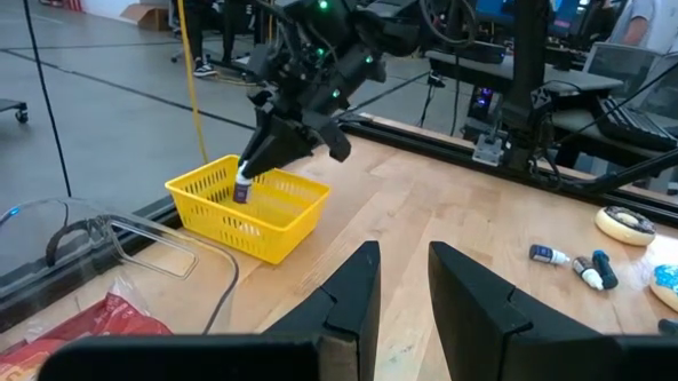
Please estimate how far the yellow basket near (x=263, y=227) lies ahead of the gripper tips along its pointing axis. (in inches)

9 in ahead.

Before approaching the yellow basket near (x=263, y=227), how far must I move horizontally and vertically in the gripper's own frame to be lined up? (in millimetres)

The alignment correction needed for the yellow basket near (x=263, y=227) in the end effector's frame is 114 mm left and 103 mm down.

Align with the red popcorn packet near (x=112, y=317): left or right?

Left!

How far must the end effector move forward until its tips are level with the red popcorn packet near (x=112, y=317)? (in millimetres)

Around 119 mm forward.

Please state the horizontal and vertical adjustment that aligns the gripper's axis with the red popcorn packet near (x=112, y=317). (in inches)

It's 8 in left and 5 in down in the gripper's frame.

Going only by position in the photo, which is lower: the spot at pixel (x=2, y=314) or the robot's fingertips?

In the photo, the spot at pixel (x=2, y=314) appears lower than the robot's fingertips.

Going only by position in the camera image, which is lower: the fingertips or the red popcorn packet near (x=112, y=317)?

The red popcorn packet near (x=112, y=317) is lower in the camera image.

